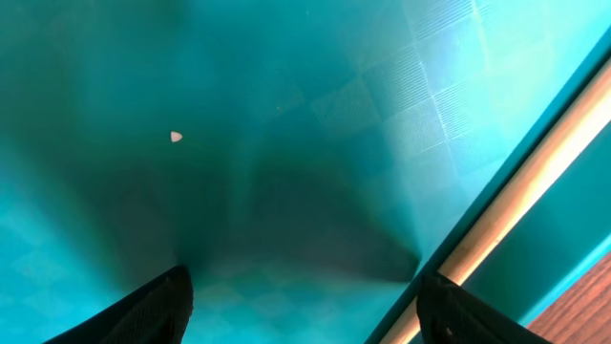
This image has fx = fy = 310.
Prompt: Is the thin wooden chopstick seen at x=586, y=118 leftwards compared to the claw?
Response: nope

